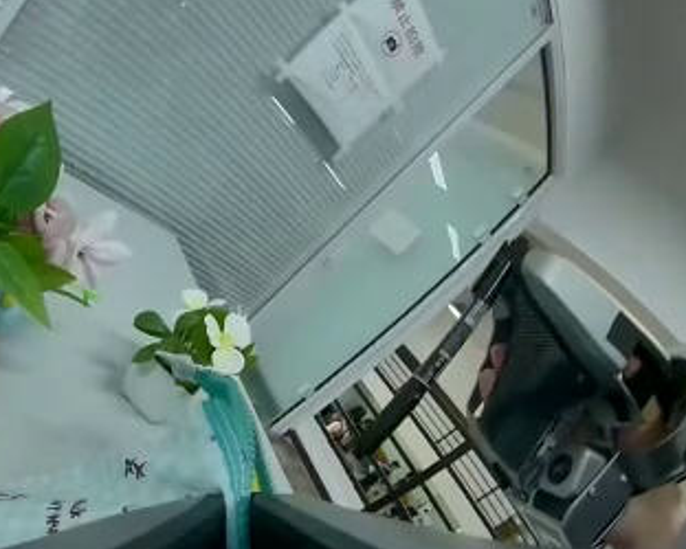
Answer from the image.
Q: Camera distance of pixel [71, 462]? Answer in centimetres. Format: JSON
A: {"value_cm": 17.0}
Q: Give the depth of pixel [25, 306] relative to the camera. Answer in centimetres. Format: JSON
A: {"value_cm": 10.1}
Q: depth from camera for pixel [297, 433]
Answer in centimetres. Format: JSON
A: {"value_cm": 216.2}
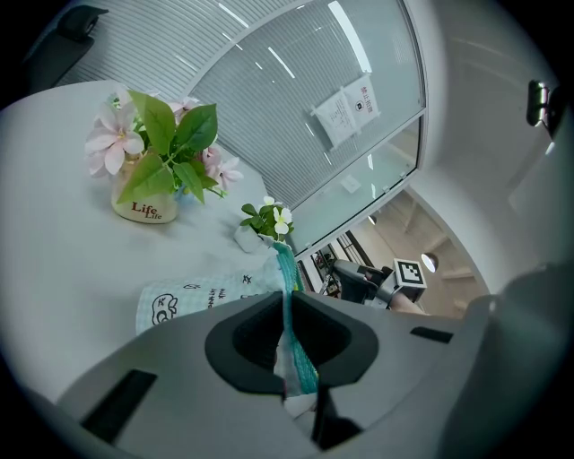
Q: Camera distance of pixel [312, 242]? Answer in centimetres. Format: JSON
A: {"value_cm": 213.4}
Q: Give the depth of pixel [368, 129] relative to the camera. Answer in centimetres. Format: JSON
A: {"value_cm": 80.6}
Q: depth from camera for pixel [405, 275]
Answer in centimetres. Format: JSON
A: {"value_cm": 19.9}
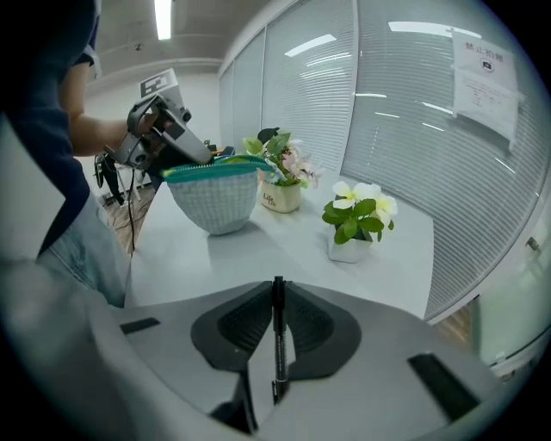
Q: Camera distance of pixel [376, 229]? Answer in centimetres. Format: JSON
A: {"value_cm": 15.3}
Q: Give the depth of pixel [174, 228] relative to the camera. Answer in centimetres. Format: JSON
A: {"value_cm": 28.5}
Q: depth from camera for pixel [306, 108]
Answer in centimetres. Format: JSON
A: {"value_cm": 79.9}
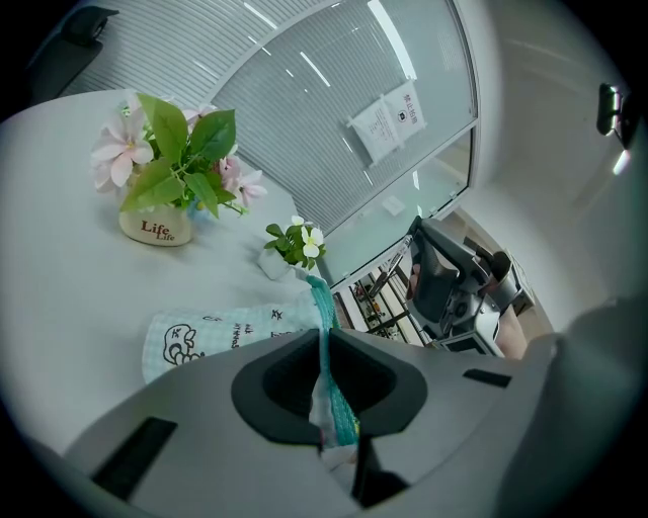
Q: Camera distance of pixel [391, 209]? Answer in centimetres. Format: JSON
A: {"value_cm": 194.2}
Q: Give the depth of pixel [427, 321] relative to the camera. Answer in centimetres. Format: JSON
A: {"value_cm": 16.0}
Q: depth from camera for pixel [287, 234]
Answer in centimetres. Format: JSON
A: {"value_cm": 27.4}
